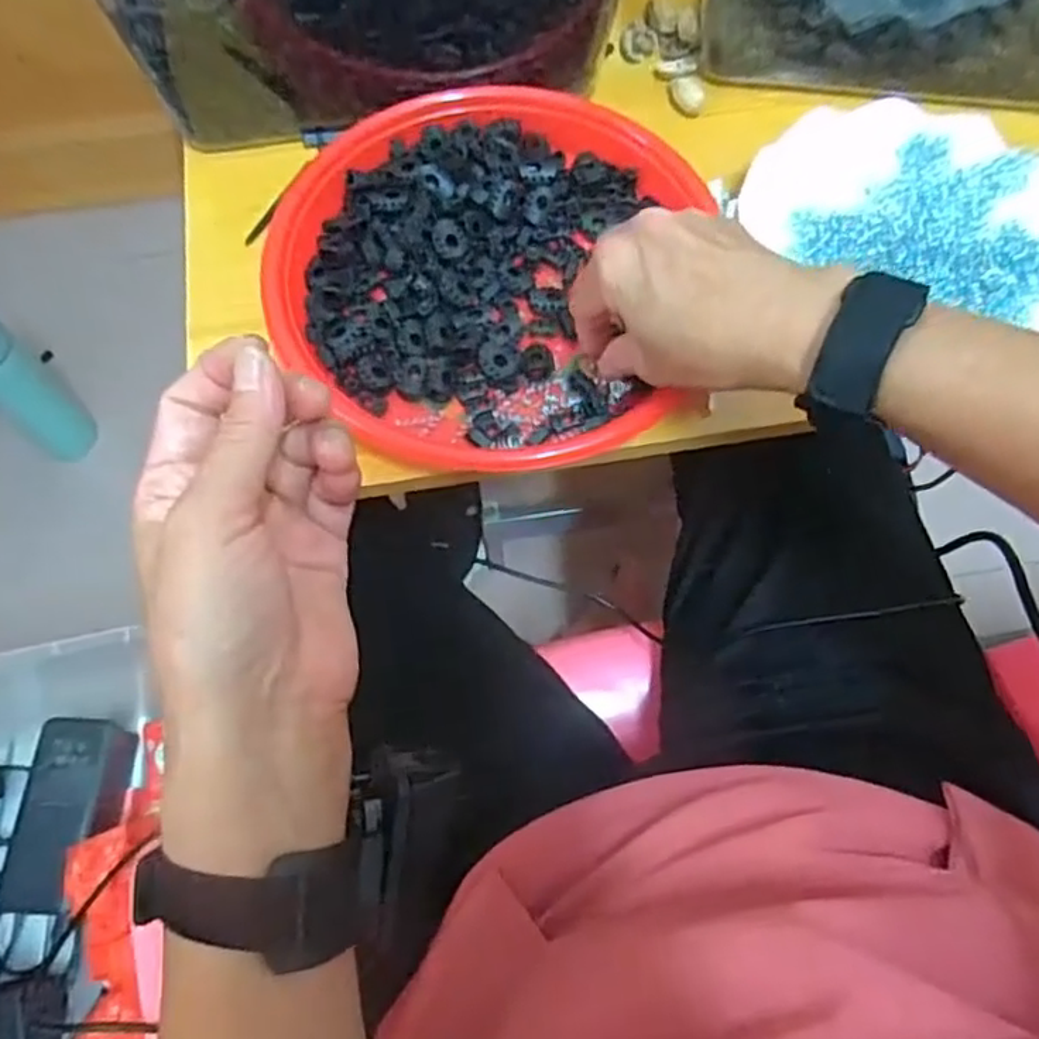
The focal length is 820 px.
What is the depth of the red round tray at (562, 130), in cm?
44.2
